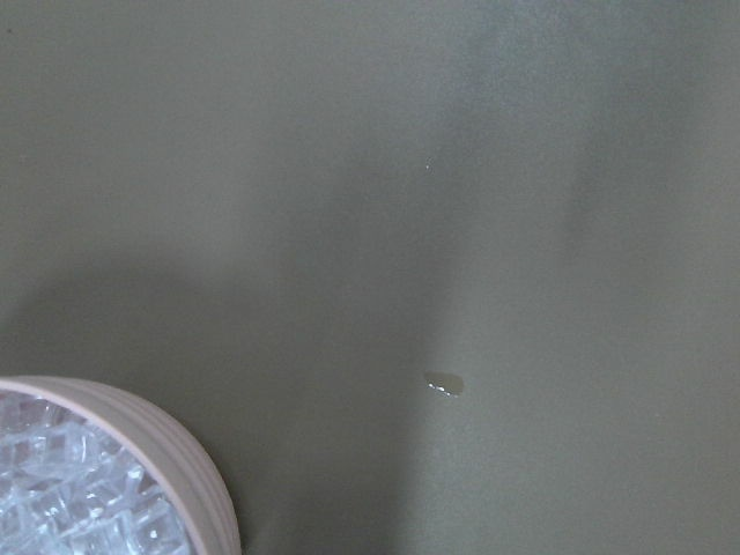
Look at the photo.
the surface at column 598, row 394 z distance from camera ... 0.279 m
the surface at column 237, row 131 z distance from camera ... 0.298 m
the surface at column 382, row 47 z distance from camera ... 0.286 m
